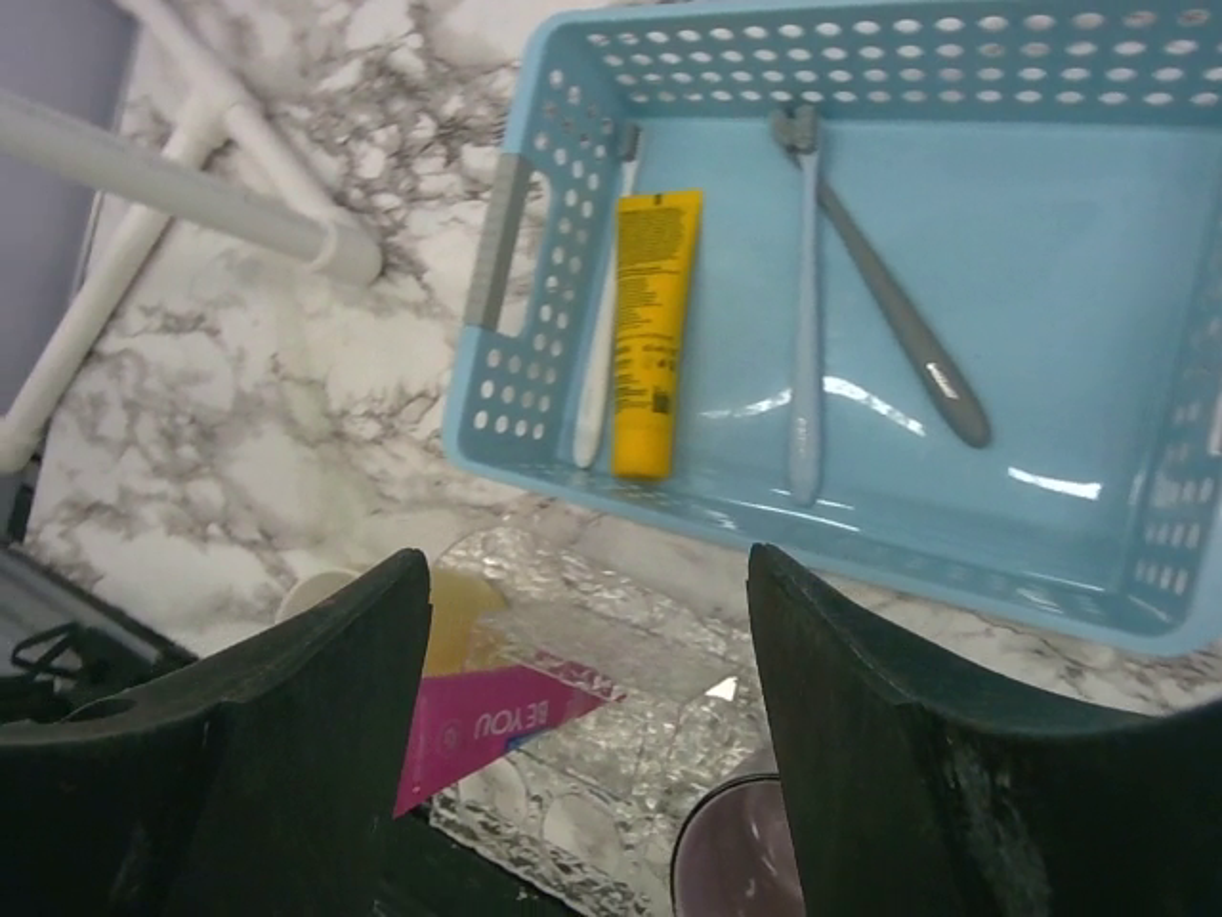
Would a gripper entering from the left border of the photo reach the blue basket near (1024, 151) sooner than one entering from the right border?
No
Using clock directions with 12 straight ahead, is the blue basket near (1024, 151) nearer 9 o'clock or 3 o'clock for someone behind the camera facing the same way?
3 o'clock
